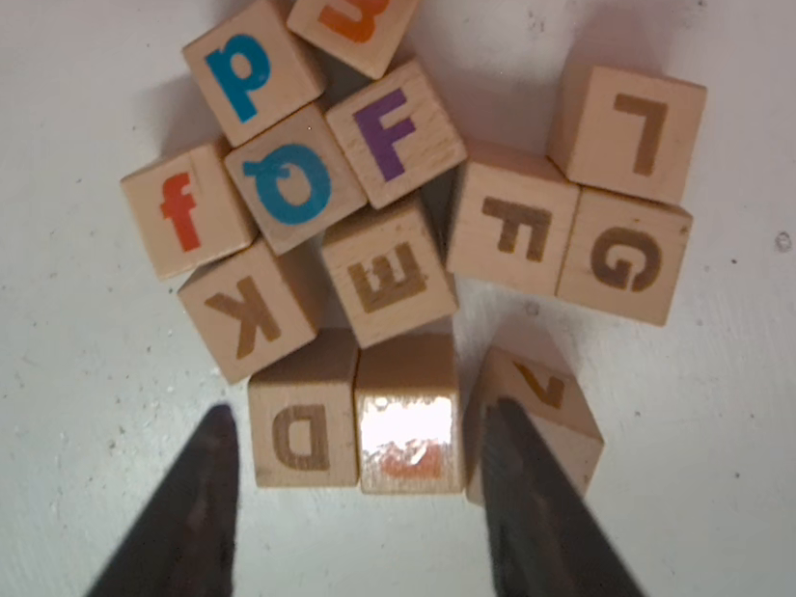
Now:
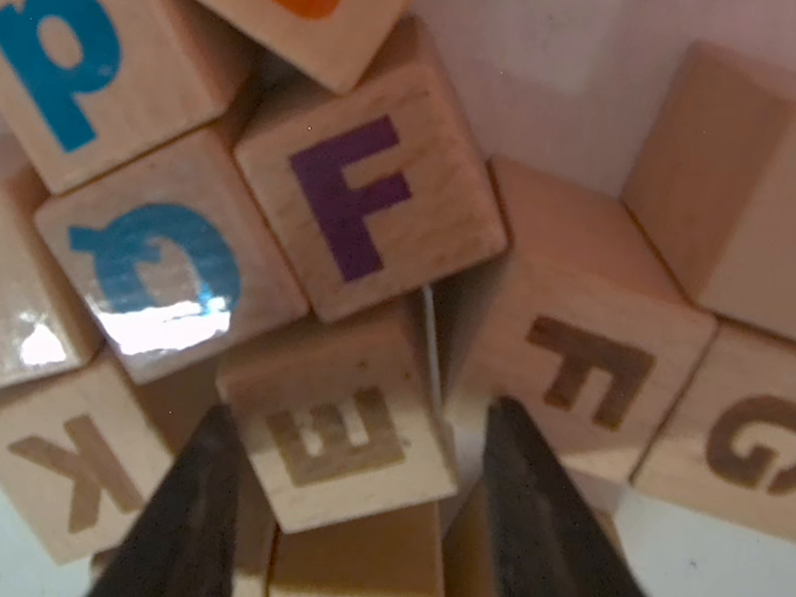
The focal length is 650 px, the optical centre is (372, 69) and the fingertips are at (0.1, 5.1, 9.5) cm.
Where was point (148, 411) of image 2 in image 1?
[282, 272]
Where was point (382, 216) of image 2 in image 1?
[401, 142]
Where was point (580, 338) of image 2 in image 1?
[509, 207]
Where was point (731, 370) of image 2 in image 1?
[594, 215]
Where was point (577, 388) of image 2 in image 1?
[514, 238]
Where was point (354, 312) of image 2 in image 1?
[391, 201]
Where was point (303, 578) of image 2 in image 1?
[374, 382]
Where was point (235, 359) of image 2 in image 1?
[330, 236]
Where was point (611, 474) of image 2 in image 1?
[542, 290]
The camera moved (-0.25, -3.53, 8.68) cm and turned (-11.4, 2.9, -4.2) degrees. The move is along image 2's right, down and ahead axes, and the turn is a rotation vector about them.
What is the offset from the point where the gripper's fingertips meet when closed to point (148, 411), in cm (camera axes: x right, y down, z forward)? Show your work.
In image 1: (282, 272)
Lens distortion: small
Corrected for the turn = (282, 272) rotated by (11.4, -2.9, 4.2) degrees = (243, 130)
Shift in y = 130 - 411 = -281 px
Pixels from centre = 130 - 69 = 61 px
Depth = (focal length × move down - pixels from centre × move ahead) / shift = (650 × (-3.53) - 61 × 8.68) / (-281) = (-2294.5 - 529.48) / (-281) = -2823.98 / (-281) = 10.0 cm
Right of the camera ≈ -3.5 cm
Down from the camera ≈ 4.9 cm
Offset = (right, down, depth) - fingertips = (-3.5, 4.9, 10.0) - (0.1, 5.1, 9.5) = (-3.6, -0.2, 0.5) cm
If I closed now, would that point be between the fingertips? maybe
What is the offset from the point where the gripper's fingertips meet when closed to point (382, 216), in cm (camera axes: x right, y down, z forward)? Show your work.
In image 1: (401, 142)
Lens distortion: small
Corrected for the turn = (401, 142) rotated by (11.4, -2.9, 4.2) degrees = (367, 13)
Shift in y = 13 - 216 = -203 px
Pixels from centre = 13 - 69 = -56 px
Depth = (focal length × move down - pixels from centre × move ahead) / shift = (650 × (-3.53) - (-56) × 8.68) / (-203) = (-2294.5 - (-486.08)) / (-203) = -1808.42 / (-203) = 8.9 cm
Right of the camera = (x - centre x) × depth / focal length = (382 - 372) × 8.9 / 650 = 0.1 cm
Down from the camera = (y - centre y) × depth / focal length = (216 - 69) × 8.9 / 650 = 2.0 cm
Offset = (right, down, depth) - fingertips = (0.1, 2.0, 8.9) - (0.1, 5.1, 9.5) = (0.0, -3.1, -0.6) cm
If I closed now, would that point be between the fingertips? no
